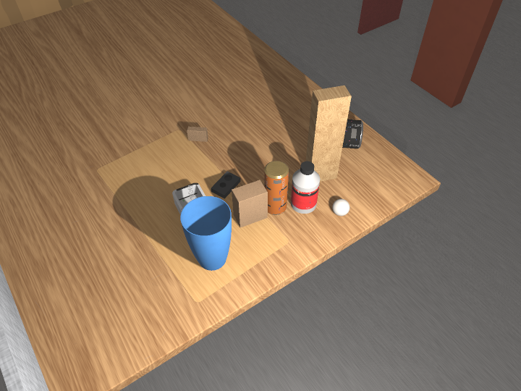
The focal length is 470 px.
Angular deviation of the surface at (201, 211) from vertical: 4°
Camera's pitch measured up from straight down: 40°
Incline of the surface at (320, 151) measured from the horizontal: 90°
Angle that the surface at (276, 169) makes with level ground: 0°
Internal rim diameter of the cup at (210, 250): 9.5 centimetres
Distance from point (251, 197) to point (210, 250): 16.2 centimetres
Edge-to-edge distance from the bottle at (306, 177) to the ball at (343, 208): 3.8 centimetres
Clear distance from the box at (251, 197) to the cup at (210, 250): 5.5 centimetres
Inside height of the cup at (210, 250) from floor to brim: 14.9 centimetres
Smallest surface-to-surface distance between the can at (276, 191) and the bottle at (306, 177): 1.1 centimetres
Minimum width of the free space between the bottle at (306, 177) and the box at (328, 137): 3.4 centimetres
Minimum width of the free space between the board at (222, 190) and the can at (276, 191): 8.9 centimetres
